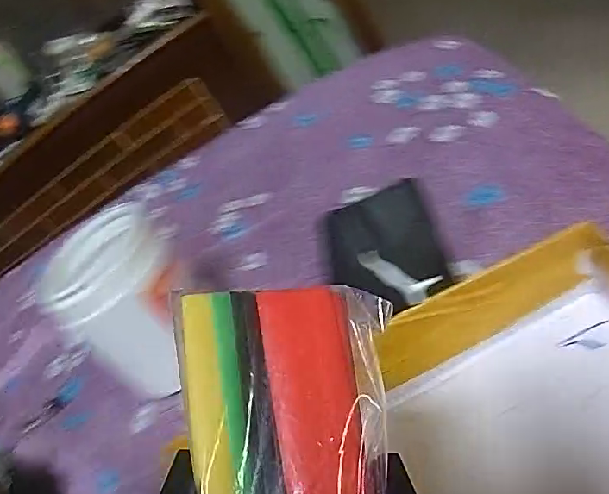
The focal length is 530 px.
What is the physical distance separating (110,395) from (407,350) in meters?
0.248

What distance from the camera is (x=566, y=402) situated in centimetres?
19.4

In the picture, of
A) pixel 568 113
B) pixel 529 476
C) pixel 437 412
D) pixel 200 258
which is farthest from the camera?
pixel 200 258

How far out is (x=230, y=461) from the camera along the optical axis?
105 mm

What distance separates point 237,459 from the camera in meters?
0.105

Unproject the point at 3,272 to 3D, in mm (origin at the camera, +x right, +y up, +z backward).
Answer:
(-793, -44, -1244)

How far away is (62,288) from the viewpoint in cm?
29.4

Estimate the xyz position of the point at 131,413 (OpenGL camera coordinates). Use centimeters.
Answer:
(-12.0, -11.3, -34.1)

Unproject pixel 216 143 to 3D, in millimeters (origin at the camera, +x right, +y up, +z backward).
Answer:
(-100, 122, -607)

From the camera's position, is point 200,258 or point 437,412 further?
point 200,258

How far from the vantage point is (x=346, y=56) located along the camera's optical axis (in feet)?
4.167

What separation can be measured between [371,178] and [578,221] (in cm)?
17.4

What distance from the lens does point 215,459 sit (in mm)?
105

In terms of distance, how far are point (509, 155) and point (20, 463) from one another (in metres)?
0.435

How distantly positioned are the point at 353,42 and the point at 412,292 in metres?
1.101

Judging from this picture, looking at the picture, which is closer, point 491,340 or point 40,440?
point 491,340

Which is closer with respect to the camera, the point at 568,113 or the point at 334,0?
the point at 568,113

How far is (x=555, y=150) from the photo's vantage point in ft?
1.068

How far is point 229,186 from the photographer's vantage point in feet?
1.698

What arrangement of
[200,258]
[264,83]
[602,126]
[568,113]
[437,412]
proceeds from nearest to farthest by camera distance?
[437,412] → [568,113] → [200,258] → [264,83] → [602,126]

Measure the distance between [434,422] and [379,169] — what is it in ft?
0.791

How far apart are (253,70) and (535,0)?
208.7 centimetres

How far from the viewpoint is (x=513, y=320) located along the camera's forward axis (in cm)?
22.9
